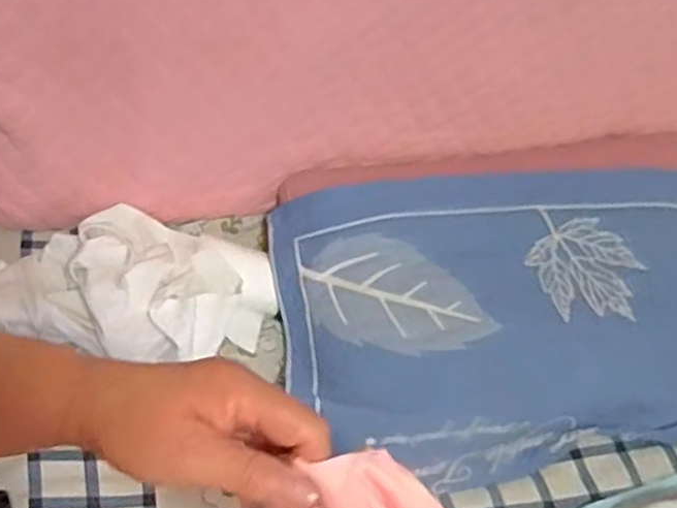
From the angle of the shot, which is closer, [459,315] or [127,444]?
[127,444]

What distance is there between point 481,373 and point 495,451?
109mm

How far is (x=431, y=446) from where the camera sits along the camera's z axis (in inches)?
37.43

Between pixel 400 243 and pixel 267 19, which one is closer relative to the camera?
pixel 267 19

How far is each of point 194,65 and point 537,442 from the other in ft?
2.13

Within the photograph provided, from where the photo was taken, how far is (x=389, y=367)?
954 mm

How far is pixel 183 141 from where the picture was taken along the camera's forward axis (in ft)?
3.00

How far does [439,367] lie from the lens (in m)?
0.97

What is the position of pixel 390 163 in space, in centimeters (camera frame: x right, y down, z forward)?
(6.8, -13.0, 110.0)

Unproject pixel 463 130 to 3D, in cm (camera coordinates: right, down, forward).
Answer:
(16.7, -17.3, 109.8)

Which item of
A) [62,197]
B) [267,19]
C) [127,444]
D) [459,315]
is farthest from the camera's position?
[459,315]

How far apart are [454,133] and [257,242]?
1.033 ft

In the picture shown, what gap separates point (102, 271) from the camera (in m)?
0.87

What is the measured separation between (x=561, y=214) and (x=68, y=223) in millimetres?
671

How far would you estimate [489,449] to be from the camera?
1003 millimetres

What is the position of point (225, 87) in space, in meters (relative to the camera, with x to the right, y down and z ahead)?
(-0.135, -0.199, 0.875)

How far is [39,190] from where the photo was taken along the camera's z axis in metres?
0.88

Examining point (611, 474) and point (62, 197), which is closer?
point (62, 197)

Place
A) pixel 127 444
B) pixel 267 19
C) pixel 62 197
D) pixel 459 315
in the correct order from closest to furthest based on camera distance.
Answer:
pixel 127 444 < pixel 267 19 < pixel 62 197 < pixel 459 315

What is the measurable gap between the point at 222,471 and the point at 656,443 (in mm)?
903

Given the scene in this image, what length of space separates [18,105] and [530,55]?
64.9 centimetres

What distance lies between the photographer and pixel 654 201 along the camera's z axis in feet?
3.81

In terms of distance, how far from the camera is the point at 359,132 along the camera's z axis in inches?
40.78
